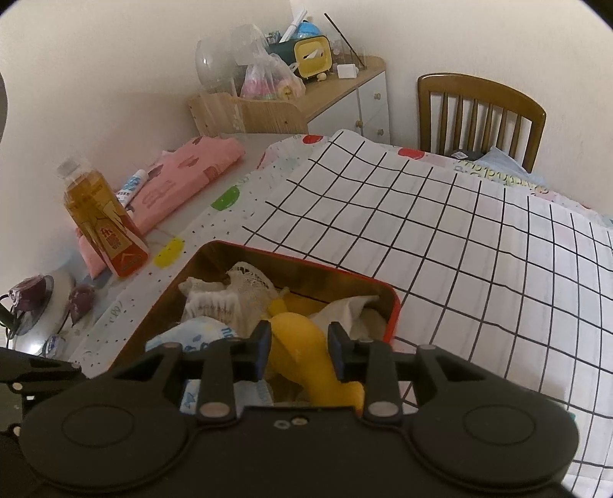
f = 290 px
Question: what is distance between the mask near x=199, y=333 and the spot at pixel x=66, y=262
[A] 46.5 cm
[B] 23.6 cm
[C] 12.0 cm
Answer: [A]

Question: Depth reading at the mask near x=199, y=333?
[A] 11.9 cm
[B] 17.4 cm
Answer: [B]

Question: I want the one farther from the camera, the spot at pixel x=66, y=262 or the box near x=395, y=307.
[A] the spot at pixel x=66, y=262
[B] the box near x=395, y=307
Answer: [A]

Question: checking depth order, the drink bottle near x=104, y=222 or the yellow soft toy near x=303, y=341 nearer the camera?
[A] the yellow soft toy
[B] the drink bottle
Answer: [A]

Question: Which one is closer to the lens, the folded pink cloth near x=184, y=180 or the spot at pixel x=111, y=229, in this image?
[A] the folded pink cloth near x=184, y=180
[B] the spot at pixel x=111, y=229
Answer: [B]

